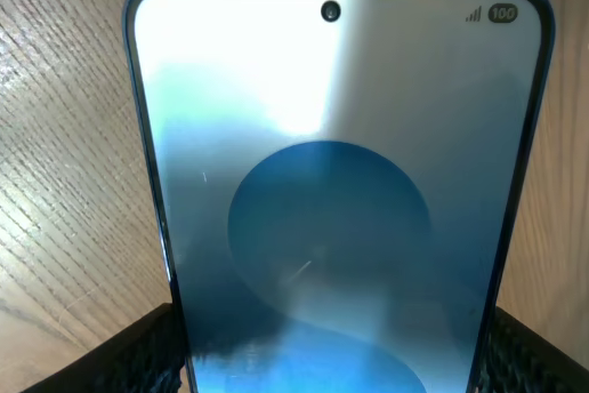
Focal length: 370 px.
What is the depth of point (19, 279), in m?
0.218
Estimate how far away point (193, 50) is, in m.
0.067
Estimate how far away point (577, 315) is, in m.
0.416
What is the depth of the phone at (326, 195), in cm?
7.7
